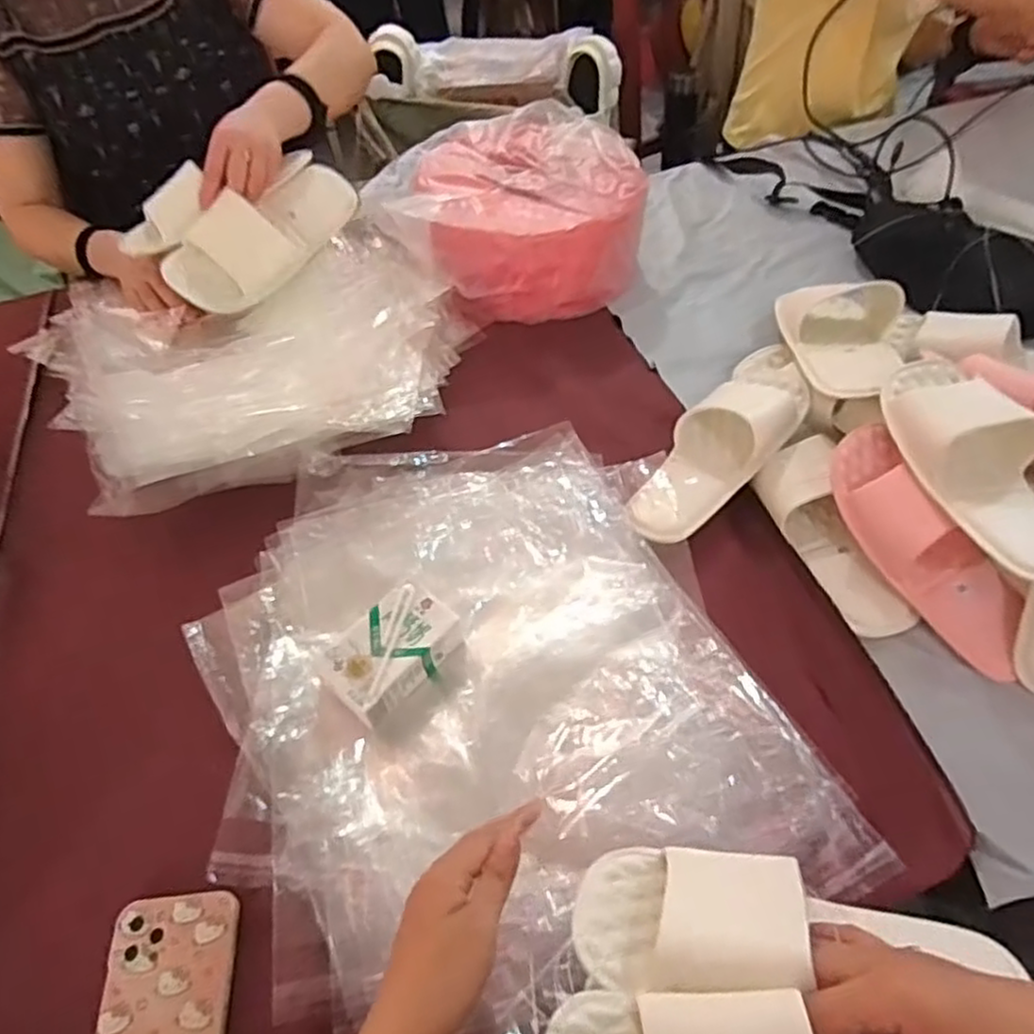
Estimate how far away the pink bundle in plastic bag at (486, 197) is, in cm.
90.0
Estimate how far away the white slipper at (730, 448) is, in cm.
70.0
